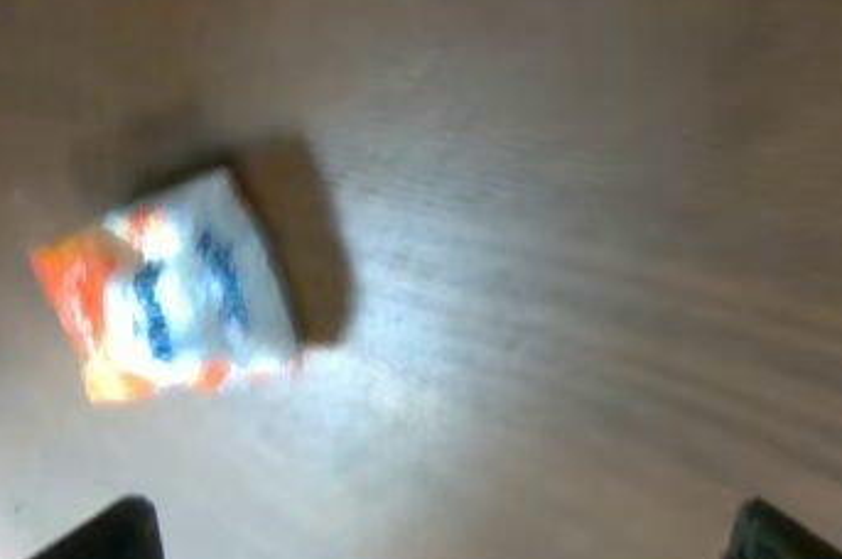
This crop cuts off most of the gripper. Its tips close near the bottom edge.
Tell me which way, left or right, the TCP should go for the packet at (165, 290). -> left
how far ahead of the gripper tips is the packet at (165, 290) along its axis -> 0.097 m
